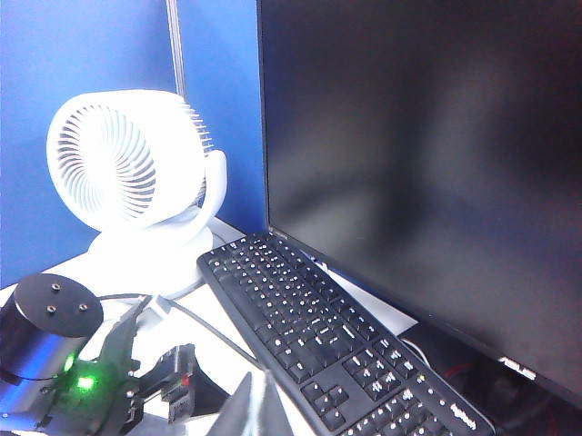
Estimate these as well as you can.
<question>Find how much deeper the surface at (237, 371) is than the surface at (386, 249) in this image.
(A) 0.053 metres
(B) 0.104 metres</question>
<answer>(B) 0.104 metres</answer>
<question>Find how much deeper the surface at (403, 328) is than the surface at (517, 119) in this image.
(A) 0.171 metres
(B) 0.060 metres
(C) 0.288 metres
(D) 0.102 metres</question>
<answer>(C) 0.288 metres</answer>
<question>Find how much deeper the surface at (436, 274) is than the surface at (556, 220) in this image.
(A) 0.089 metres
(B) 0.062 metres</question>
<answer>(A) 0.089 metres</answer>
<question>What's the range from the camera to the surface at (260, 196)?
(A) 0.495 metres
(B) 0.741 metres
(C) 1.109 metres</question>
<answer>(B) 0.741 metres</answer>
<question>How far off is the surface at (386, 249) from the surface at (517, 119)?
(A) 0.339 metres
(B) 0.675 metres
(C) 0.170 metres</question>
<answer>(C) 0.170 metres</answer>
